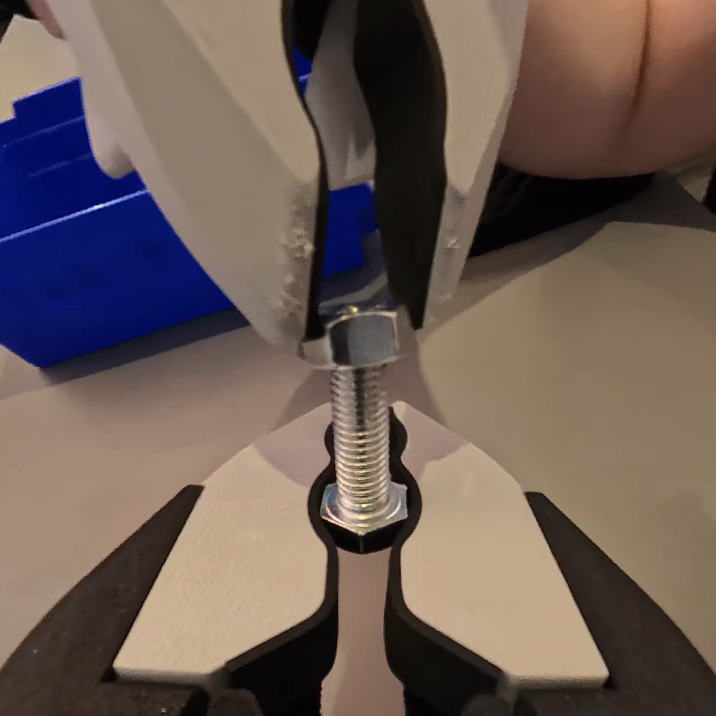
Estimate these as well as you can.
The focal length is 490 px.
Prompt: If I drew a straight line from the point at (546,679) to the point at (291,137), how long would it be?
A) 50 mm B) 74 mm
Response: B)

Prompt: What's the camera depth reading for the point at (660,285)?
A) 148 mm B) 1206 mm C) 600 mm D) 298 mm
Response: D)

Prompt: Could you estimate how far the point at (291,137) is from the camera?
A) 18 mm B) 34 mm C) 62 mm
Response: C)

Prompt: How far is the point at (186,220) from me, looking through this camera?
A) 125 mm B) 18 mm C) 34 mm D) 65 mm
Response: D)

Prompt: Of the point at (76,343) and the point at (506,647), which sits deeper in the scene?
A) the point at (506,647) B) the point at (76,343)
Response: B)

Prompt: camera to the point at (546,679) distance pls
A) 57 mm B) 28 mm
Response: A)

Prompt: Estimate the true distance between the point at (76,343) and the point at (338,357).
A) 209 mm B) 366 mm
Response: B)

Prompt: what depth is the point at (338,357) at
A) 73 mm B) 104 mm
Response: A)

